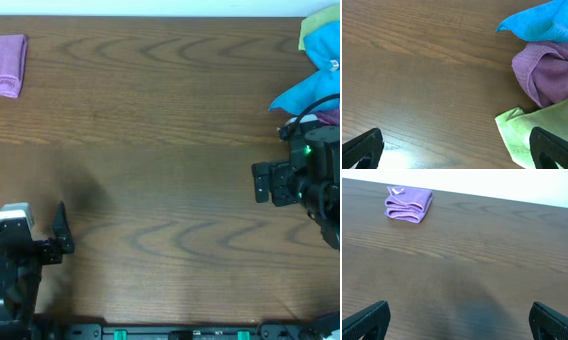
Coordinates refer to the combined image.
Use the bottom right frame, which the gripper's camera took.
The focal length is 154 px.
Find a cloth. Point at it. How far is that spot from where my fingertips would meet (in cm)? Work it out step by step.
Where the fingertips would meet: pixel (456, 309), depth: about 9.5 cm
Cloth: pixel (409, 204), depth: about 41.3 cm
Ahead = object depth - fingertip depth = 41.3 - 9.5 = 31.8 cm
Right of the fingertips: about -13.3 cm
Down from the fingertips: about -17.5 cm
Distance = sqrt(ahead^2 + right^2 + down^2) = sqrt(31.8^2 + (-13.3)^2 + (-17.5)^2) = 38.7 cm
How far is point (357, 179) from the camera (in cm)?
58.4
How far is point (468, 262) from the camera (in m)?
0.34
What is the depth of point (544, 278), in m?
0.33
